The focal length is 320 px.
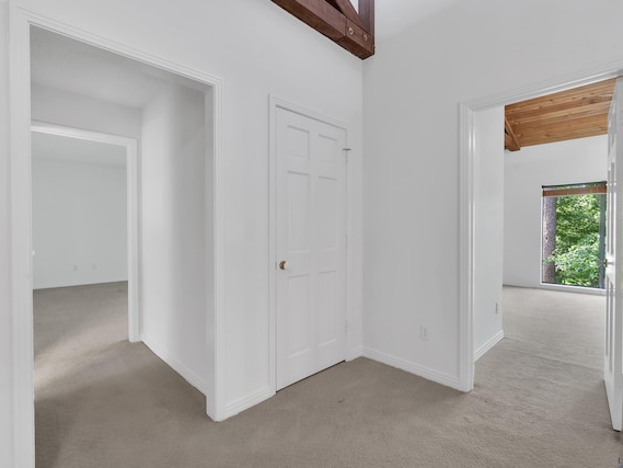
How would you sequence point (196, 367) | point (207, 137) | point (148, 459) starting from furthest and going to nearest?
point (196, 367) → point (207, 137) → point (148, 459)

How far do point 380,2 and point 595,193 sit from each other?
18.4 ft

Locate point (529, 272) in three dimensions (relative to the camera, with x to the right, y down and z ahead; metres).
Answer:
(4.49, 0.79, 6.45)

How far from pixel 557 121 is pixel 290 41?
4.99m

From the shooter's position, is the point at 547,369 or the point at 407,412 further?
the point at 547,369

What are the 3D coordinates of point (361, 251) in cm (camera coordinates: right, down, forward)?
(49, 17, 310)

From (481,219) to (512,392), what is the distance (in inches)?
60.9

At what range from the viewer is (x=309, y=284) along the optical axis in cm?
265

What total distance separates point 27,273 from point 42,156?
6.59 m

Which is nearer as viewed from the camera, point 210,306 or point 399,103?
point 210,306

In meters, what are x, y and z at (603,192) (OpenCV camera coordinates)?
(5.29, -0.75, 5.64)

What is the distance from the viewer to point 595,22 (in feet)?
6.05

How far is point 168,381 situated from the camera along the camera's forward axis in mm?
2629

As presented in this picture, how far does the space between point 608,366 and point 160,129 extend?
4226 millimetres

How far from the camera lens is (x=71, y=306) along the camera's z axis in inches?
201

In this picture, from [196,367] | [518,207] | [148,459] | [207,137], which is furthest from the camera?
[518,207]

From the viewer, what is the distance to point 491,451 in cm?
175

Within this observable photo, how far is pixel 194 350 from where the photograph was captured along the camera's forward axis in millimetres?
2587

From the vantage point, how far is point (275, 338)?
2.39 meters

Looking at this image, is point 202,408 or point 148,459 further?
point 202,408

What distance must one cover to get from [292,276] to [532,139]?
6.14 metres

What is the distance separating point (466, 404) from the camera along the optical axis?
2.21 metres

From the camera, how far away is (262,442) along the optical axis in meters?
1.86
